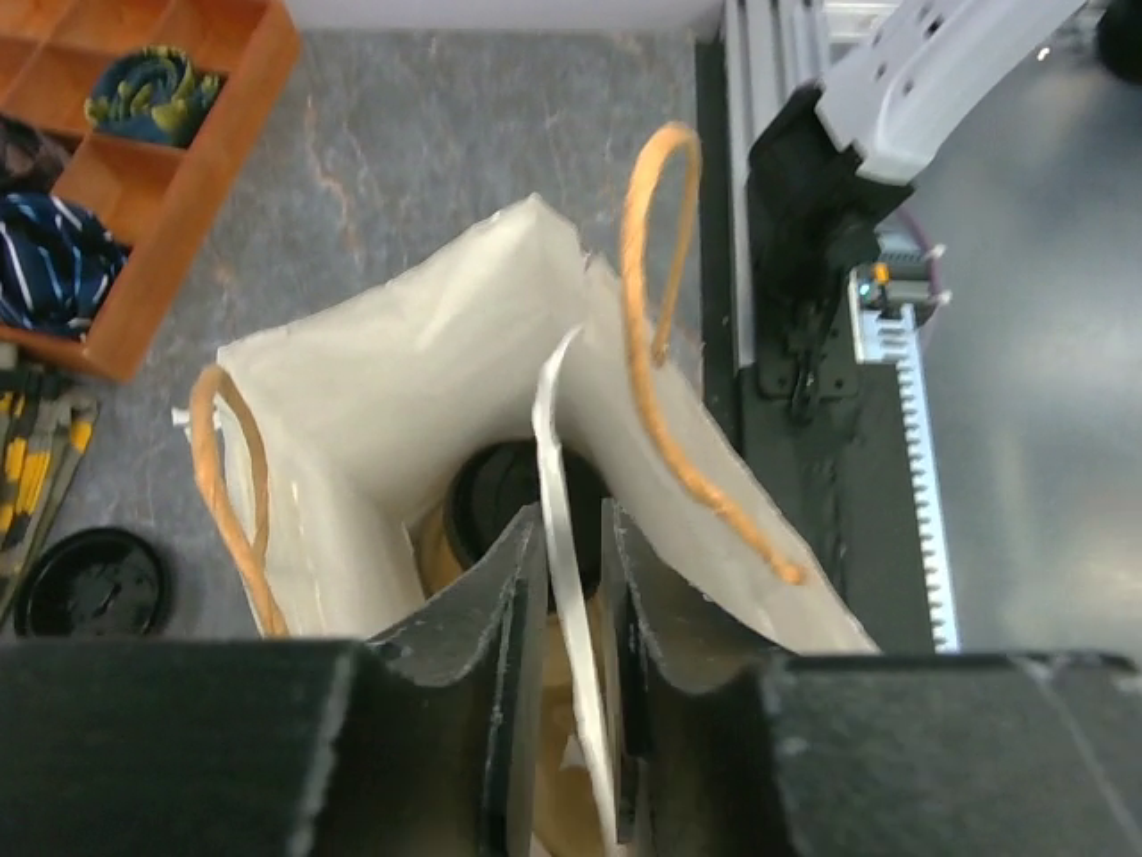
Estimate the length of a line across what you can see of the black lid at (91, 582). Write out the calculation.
Physical size ~ 9.2 cm
Opposite edges: (22, 582), (170, 582)
Size in pixels = 170 - 22 = 148 px
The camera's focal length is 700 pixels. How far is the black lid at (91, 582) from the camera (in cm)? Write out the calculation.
Depth = focal length * physical size / size in pixels = 700 * 9.2 / 148 = 43.5 cm
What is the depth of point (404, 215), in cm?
55.5
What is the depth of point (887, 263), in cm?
52.5
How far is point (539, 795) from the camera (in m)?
0.399
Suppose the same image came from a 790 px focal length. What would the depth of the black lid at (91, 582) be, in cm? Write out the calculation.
Depth = focal length * physical size / size in pixels = 790 * 9.2 / 148 = 49.1 cm
